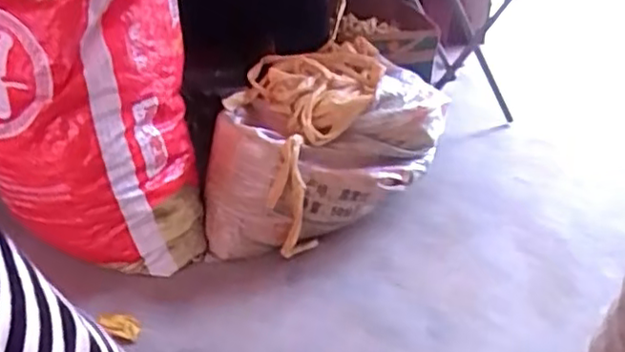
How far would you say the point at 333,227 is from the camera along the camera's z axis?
1.246 meters

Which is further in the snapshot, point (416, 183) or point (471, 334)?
point (416, 183)

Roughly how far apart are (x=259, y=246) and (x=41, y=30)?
0.519 meters

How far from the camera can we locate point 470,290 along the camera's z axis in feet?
3.904

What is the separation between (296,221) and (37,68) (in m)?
0.486

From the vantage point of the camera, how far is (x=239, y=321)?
1096 mm

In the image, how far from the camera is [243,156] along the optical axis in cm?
117.0

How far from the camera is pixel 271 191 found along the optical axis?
1.158 m

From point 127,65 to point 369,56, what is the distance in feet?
1.633

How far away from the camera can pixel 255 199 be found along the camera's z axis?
1.180 meters

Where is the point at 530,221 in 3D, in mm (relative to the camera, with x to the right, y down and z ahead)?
(452, 95, 1383)

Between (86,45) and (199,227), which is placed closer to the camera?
(86,45)

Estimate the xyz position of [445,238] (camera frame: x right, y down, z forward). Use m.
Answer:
(0.258, 0.123, 1.295)

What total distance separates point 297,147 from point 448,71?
89.6cm

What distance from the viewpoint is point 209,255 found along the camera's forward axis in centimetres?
120.0

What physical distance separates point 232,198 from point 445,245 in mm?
419

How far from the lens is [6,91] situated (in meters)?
0.994

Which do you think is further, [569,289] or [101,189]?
[569,289]

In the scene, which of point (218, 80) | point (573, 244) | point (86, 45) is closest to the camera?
point (86, 45)

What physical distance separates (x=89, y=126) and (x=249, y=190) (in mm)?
294

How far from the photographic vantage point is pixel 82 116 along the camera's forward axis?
101.7cm

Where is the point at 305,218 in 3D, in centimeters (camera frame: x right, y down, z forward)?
(-1.2, 7.9, 122.2)

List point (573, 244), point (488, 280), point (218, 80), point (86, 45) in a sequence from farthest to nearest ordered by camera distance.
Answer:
1. point (218, 80)
2. point (573, 244)
3. point (488, 280)
4. point (86, 45)
